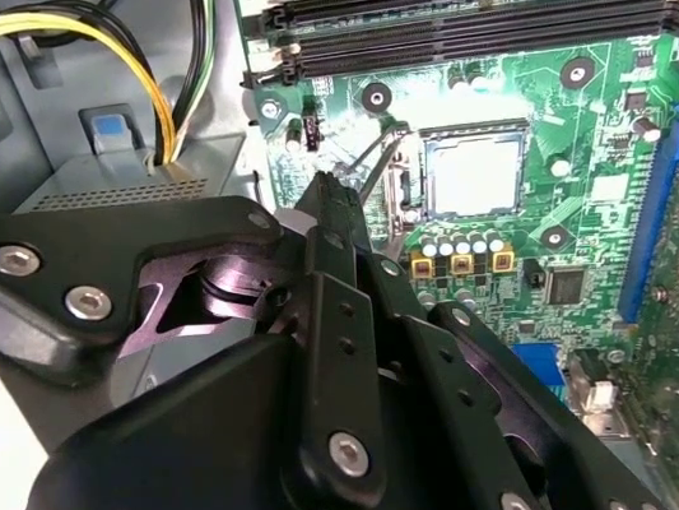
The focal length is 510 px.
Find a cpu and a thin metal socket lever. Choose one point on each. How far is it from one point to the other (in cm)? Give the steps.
Cpu: pixel (475, 174), depth ≈ 21.1 cm
Thin metal socket lever: pixel (381, 167), depth ≈ 21.2 cm
Difference in the image plane ≈ 4.0 cm
Depth difference = 21.2 − 21.1 = 0.1 cm
Total distance = √(difference in the image plane² + depth difference²) = √(4.0² + 0.1²) = 4.0 cm
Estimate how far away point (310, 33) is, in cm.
18.9
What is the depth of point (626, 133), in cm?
20.0
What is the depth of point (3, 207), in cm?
21.7
